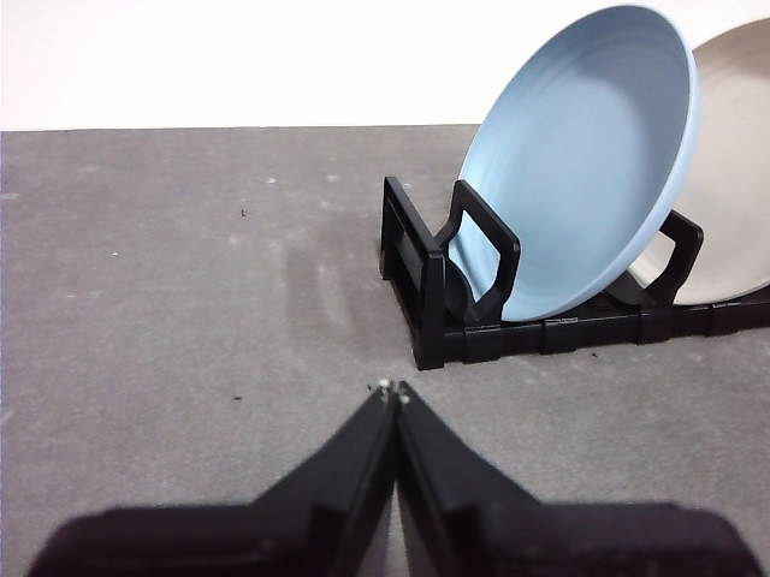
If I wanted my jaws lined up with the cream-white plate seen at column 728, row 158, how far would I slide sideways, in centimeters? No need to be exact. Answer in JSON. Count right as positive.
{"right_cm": 23}
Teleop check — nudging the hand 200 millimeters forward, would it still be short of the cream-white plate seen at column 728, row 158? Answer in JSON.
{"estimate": true}
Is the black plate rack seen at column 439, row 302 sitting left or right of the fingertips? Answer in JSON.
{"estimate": "right"}
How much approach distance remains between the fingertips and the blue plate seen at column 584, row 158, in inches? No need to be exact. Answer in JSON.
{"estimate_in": 9}
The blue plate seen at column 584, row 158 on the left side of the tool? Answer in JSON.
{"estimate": false}
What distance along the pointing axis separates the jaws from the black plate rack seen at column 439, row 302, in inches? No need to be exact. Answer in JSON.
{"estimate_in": 7}
